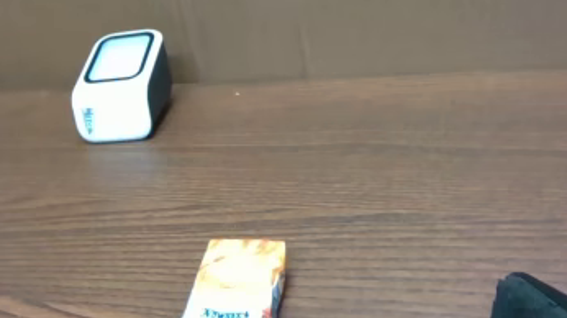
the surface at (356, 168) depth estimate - 47.1 cm
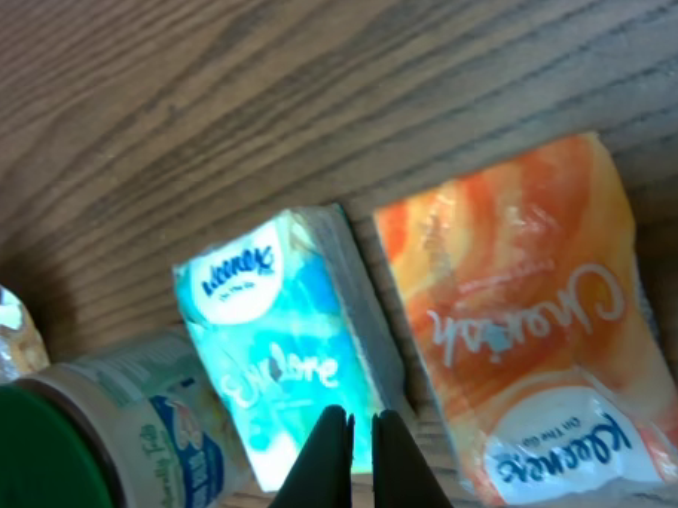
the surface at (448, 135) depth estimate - 12.9 cm
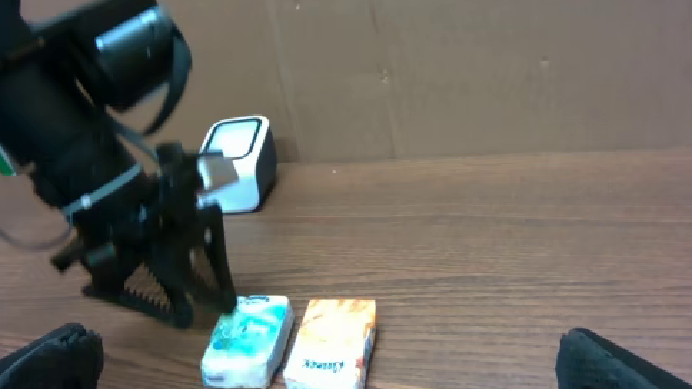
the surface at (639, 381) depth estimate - 7.3 cm
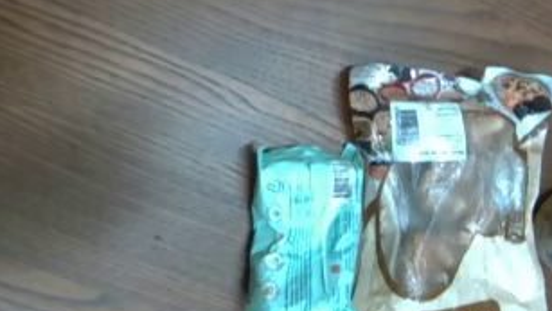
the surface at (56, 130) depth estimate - 36.1 cm
